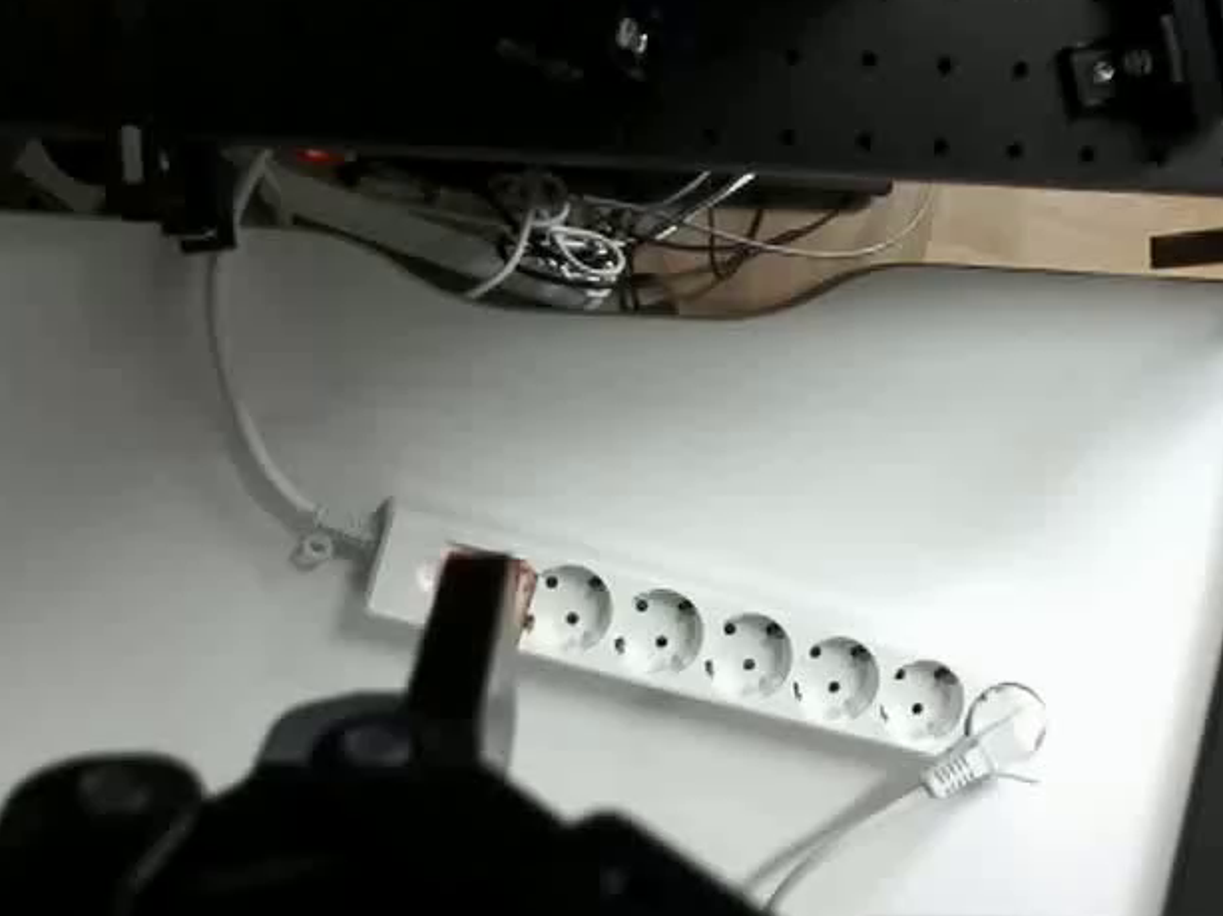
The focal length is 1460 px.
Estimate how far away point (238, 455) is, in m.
0.639
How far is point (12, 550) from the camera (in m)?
0.630
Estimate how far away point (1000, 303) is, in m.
0.686
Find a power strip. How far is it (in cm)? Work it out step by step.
Location: (636, 624)
Opposite edges: (375, 557), (968, 706)
Size in pixels = √((968 - 375)² + (706 - 557)²) = 611 px
True size ≈ 27.6 cm
Depth = focal length × true size / size in pixels = 1460 × 27.6 / 611 = 66.0 cm
